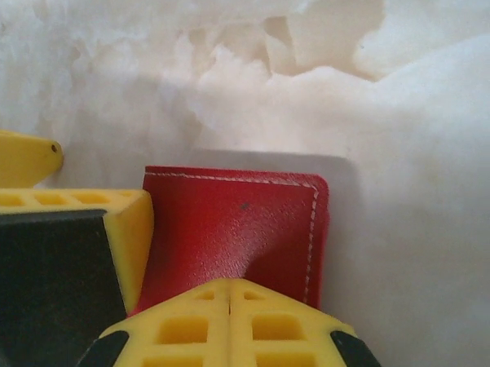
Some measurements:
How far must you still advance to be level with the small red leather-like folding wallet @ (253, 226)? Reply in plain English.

The small red leather-like folding wallet @ (253, 226) lies ahead of the gripper tips, along the gripper axis, by 1.3 cm.

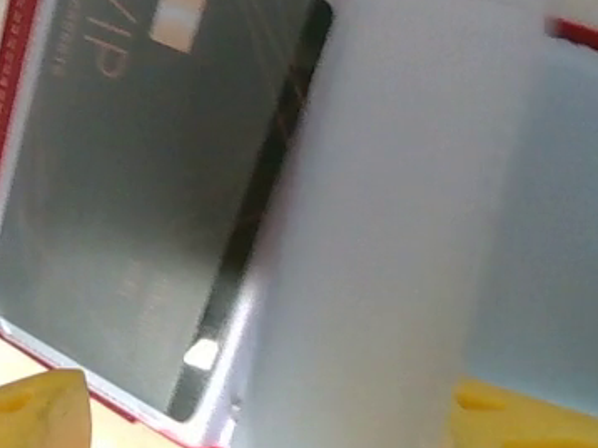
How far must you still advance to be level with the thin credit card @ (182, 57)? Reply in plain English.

The thin credit card @ (182, 57) lies ahead of the gripper tips, along the gripper axis, by 4.6 cm.

